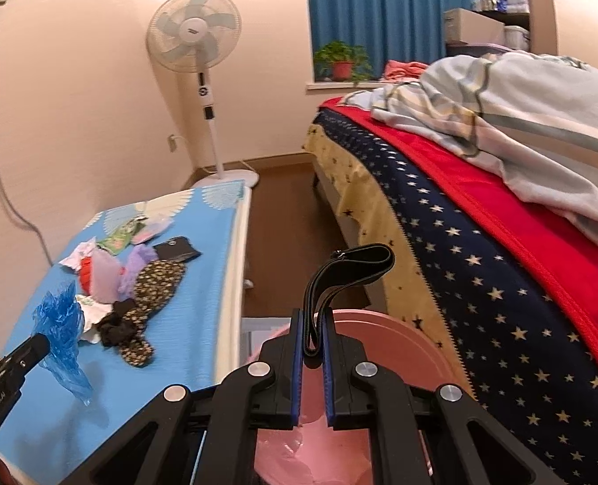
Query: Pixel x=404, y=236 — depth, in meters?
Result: 0.358 meters
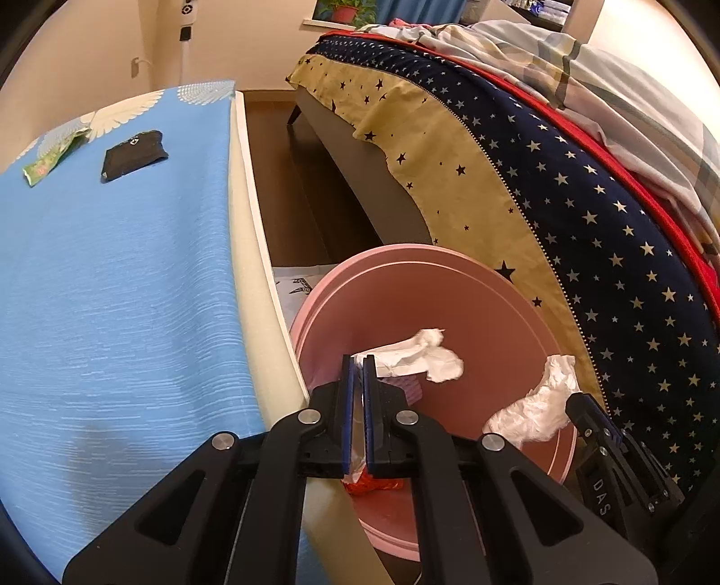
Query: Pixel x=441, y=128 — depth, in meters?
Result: 0.299 meters
